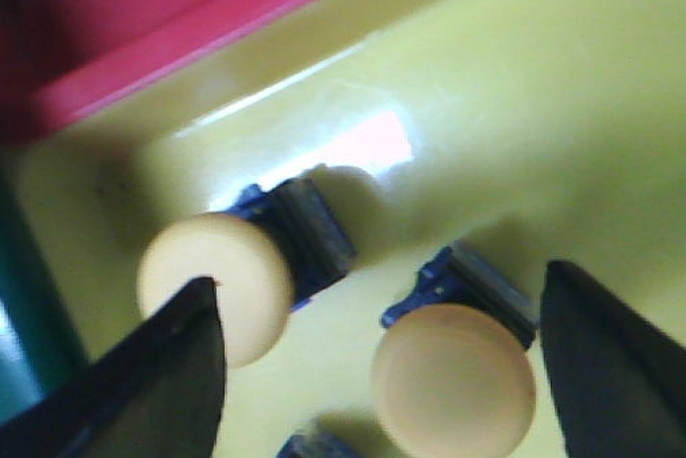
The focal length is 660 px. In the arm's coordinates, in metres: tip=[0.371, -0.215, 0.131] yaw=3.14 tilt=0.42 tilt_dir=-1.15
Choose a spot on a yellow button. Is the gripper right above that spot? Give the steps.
Yellow button: pixel (452, 378)
Where the gripper would land: (441, 250)
Offset right in the image ≈ 0.008 m
Offset up in the image ≈ -0.020 m
Image right, in the arm's axes = (cos(yaw), sin(yaw)) = (cos(3.14), sin(3.14)) = (-1.000, 0.002)
Image up, in the arm's axes = (-sin(yaw), cos(yaw)) = (-0.002, -1.000)
Move = offset right × image right + offset up × image up = 0.008 × (-1.000, 0.002) + (-0.020) × (-0.002, -1.000) = (-0.008, 0.020) m
Goal = tip + move = (0.371, -0.215) + (-0.008, 0.020) = (0.363, -0.195) m
Distance to move = √((-0.008)² + 0.020²) = 0.022 m
Lined up (within 0.02 m)? 0.022 ≥ 0.02, so no
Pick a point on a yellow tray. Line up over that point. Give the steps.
Yellow tray: pixel (573, 80)
Where the gripper would land: (441, 250)
Offset right in the image ≈ 0.042 m
Offset up in the image ≈ 0.052 m
Image right, in the arm's axes = (cos(yaw), sin(yaw)) = (cos(3.14), sin(3.14)) = (-1.000, 0.002)
Image up, in the arm's axes = (-sin(yaw), cos(yaw)) = (-0.002, -1.000)
Move = offset right × image right + offset up × image up = 0.042 × (-1.000, 0.002) + 0.052 × (-0.002, -1.000) = (-0.042, -0.052) m
Goal = tip + move = (0.371, -0.215) + (-0.042, -0.052) = (0.329, -0.267) m
Distance to move = √((-0.042)² + (-0.052)²) = 0.067 m
Lined up before moving (within 0.02 m)? 0.067 ≥ 0.02, so no
